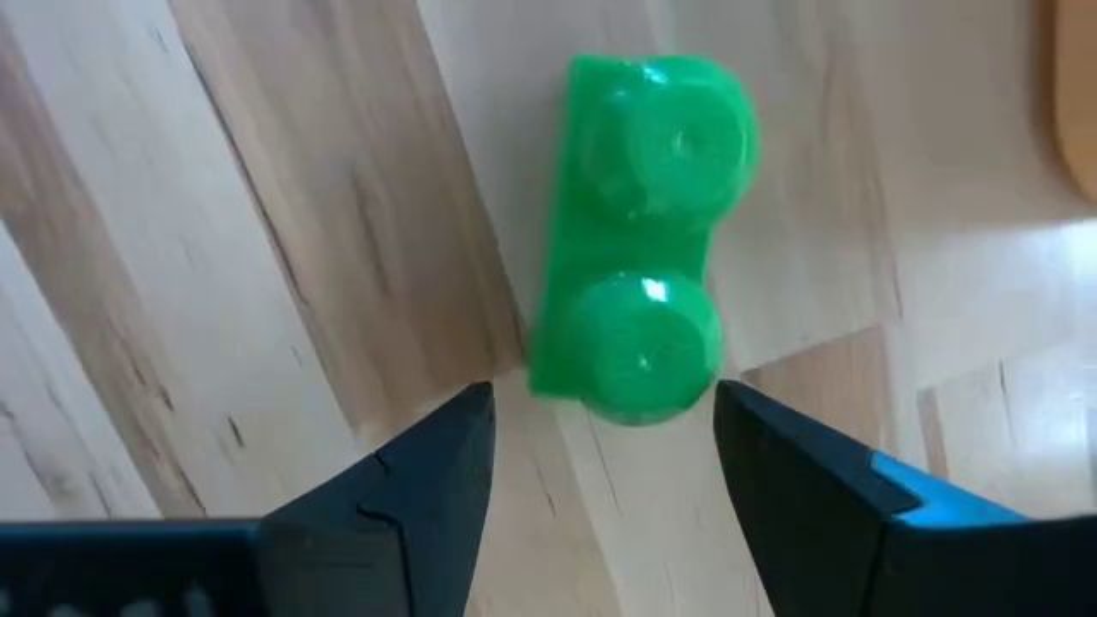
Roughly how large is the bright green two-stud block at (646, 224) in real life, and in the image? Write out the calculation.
Physical span ≈ 6.4 cm
Endpoints: (618, 422), (671, 56)
Span in pixels = √((671 − 618)² + (422 − 56)²) = 370 px
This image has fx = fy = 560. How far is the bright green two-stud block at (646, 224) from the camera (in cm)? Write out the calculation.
Depth = focal length × physical span ÷ span in pixels = 560 × 6.4 ÷ 370 = 9.7 cm
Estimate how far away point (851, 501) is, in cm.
6.4
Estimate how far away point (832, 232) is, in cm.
12.9
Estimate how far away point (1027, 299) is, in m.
0.14
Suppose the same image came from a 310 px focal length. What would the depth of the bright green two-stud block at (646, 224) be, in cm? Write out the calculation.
Depth = focal length × physical span ÷ span in pixels = 310 × 6.4 ÷ 370 = 5.4 cm
